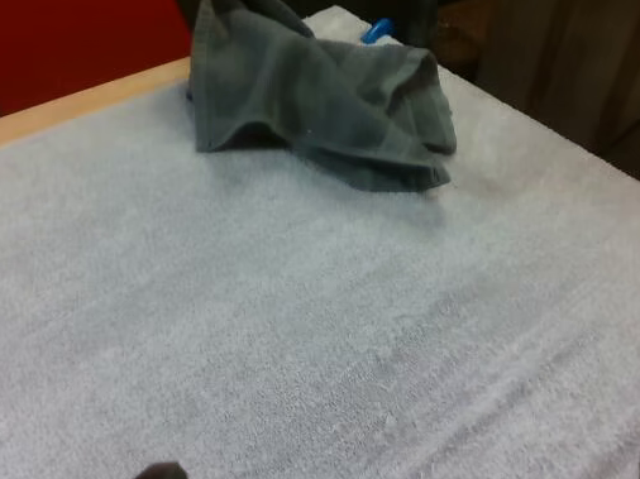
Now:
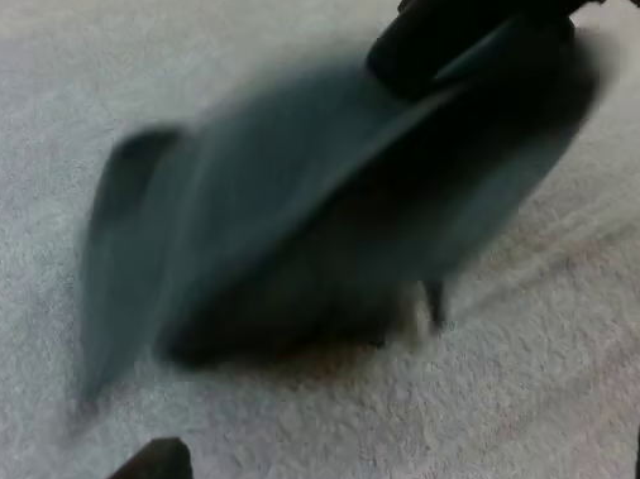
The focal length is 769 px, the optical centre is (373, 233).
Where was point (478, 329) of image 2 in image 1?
[445, 476]
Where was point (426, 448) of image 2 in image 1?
out of view
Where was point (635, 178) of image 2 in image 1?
[573, 295]
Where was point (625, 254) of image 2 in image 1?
[577, 374]
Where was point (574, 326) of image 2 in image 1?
[540, 458]
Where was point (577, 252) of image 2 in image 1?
[530, 378]
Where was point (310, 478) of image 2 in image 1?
out of view
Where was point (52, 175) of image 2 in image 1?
out of view
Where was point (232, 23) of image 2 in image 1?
[163, 194]
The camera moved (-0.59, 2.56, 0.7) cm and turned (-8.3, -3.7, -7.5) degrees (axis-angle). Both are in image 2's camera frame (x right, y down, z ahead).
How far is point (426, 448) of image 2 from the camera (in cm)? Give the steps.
In image 1: out of view, so can't triangulate
Estimated depth ≈ 42.0 cm
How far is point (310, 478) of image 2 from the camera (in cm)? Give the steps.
In image 1: out of view, so can't triangulate
Estimated depth ≈ 39.9 cm
